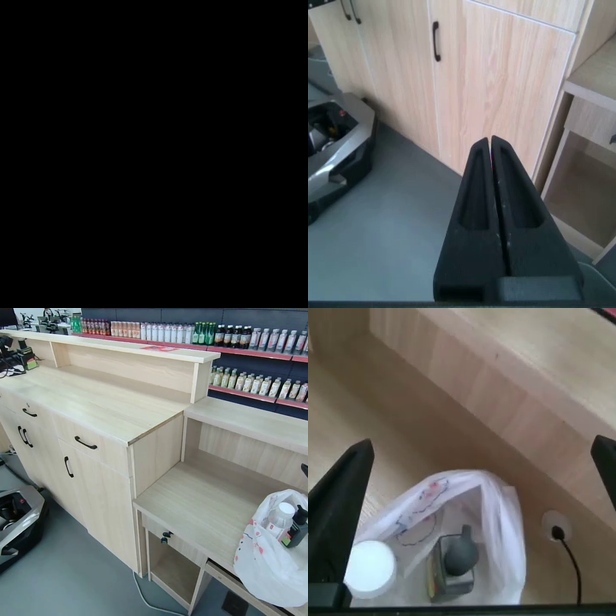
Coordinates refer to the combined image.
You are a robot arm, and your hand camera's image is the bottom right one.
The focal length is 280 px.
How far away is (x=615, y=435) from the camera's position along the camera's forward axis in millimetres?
221

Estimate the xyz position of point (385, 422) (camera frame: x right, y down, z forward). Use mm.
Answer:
(-123, -64, 448)

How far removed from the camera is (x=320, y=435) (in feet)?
1.348

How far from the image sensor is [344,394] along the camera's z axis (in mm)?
458

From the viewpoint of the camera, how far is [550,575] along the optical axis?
0.375 m

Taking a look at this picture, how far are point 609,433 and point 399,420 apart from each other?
1.063 feet

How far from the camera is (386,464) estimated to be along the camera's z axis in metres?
0.408

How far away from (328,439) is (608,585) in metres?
0.447

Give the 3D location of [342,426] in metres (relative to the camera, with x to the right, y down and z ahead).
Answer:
(-0.183, -0.054, 0.427)

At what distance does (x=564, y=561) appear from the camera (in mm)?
392

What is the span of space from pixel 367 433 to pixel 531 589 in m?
0.321

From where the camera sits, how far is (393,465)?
0.410m

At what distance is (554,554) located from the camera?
39.4 centimetres

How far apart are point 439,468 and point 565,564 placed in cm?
22.6
